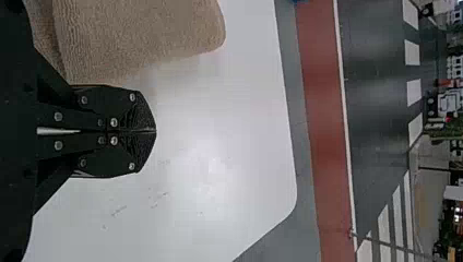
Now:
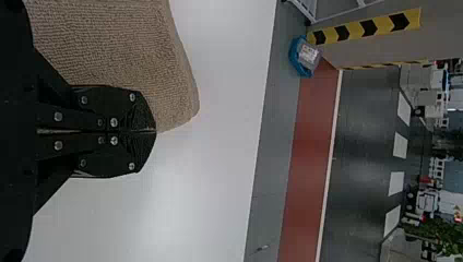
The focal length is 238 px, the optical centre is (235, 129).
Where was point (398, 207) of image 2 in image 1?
[419, 116]
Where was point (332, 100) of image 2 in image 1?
[331, 20]
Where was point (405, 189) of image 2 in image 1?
[424, 96]
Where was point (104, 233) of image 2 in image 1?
[186, 92]
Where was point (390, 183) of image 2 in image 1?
[407, 94]
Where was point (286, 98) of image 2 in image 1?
[285, 29]
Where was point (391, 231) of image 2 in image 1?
[416, 140]
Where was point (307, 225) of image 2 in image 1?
[333, 148]
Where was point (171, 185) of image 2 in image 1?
[221, 59]
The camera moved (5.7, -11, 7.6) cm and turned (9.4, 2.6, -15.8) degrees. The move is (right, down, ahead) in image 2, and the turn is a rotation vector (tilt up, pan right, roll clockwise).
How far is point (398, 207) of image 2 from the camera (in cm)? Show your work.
Same point in image 1: (419, 116)
Lens distortion: small
Corrected for the turn = (419, 116) rotated by (-9.4, -2.6, 15.8) degrees = (397, 203)
Disparity in y = 203 − 207 = -4 px, too small to triangulate
Depth by eye ≈ 658.6 cm
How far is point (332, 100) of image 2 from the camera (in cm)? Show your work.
Same point in image 1: (331, 20)
Lens distortion: small
Corrected for the turn = (331, 20) rotated by (-9.4, -2.6, 15.8) degrees = (333, 91)
Disparity in y = 91 − 100 = -9 px, too small to triangulate
Depth by eye ≈ 265.3 cm
